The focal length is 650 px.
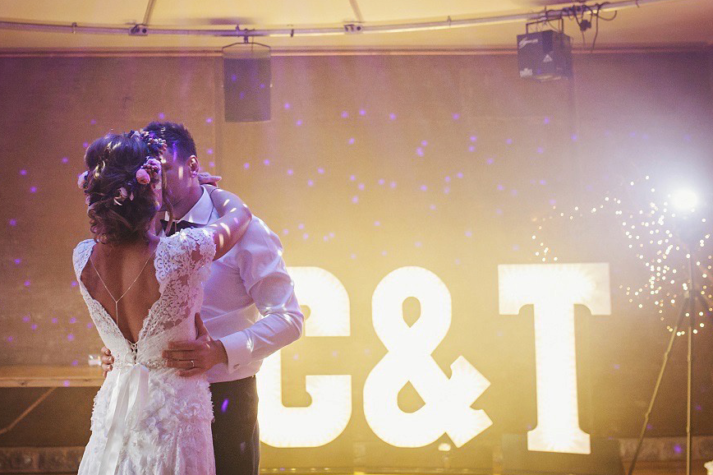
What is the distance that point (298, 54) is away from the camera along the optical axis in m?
4.95

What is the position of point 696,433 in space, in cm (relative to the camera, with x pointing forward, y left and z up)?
(484, -253, -146)

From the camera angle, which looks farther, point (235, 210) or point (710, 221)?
point (710, 221)

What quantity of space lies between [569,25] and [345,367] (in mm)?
2923

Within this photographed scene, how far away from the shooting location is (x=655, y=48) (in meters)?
5.01

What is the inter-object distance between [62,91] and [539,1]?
3.44 metres

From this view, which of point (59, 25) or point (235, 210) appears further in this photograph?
point (59, 25)

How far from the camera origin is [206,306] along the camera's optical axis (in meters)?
1.85

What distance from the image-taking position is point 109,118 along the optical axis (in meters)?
4.82

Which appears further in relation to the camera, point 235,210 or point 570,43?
point 570,43

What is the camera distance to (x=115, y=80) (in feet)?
15.9

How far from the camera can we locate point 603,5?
408cm

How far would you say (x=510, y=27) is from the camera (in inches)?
179

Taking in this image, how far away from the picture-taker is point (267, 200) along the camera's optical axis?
4.88 m

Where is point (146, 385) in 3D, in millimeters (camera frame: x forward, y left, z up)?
(1639, 535, -376)

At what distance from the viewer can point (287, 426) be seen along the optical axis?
14.4 ft

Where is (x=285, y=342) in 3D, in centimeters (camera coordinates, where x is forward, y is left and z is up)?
(182, 20, -30)

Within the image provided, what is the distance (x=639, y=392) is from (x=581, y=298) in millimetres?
1027

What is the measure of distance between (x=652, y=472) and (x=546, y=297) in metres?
1.44

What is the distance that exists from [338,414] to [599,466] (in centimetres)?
176

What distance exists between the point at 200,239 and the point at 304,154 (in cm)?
330
